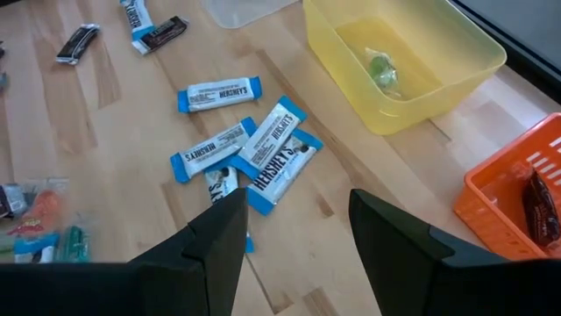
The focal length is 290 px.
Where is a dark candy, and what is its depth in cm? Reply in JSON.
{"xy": [535, 206], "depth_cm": 23.6}
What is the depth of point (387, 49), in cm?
34.7
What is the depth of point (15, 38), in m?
0.39
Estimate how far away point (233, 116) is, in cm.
31.2
